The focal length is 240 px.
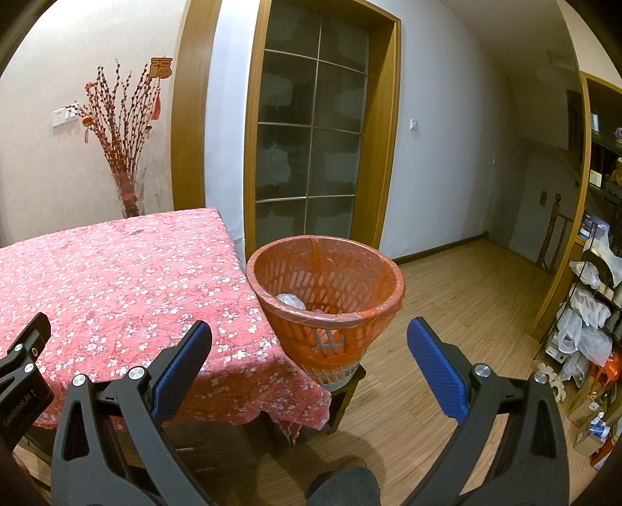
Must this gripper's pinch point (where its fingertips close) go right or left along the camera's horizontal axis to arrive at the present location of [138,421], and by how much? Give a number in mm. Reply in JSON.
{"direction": "left", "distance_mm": 49}

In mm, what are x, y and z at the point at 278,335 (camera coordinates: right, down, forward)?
(-47, 122, 341)

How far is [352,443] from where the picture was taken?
72.1 centimetres

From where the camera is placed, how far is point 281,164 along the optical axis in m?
1.50

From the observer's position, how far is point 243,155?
3.568 ft

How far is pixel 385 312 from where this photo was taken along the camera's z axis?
0.33 meters

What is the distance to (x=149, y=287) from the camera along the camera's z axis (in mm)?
297

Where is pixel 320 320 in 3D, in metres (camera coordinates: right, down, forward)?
(0.014, 0.088, 0.306)

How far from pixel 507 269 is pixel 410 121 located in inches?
86.98

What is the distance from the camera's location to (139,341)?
0.21 meters

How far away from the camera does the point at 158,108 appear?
0.42m

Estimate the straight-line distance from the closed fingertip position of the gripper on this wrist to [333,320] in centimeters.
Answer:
18.7

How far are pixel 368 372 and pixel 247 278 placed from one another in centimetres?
96.5

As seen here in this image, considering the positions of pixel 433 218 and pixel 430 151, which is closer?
pixel 430 151

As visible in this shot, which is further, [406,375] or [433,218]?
[433,218]

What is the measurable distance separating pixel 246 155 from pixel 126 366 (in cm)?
109.6

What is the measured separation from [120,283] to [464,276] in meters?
2.53

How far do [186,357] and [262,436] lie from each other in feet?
3.14

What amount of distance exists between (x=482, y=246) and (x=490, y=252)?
18.6 centimetres

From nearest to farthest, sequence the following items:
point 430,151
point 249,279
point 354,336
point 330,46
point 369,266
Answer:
point 354,336, point 249,279, point 369,266, point 330,46, point 430,151

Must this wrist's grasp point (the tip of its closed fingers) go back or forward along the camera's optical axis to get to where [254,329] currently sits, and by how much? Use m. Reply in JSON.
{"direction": "forward", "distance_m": 0.129}

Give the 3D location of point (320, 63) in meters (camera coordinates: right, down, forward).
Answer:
(0.073, -1.308, 1.274)

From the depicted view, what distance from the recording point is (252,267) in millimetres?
411

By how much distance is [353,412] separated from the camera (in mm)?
859

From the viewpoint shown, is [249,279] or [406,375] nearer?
[249,279]

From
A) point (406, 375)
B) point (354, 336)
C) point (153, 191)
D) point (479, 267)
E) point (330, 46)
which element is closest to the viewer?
point (354, 336)

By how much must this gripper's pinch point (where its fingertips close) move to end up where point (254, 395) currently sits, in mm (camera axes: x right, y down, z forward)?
(-61, 119, 96)
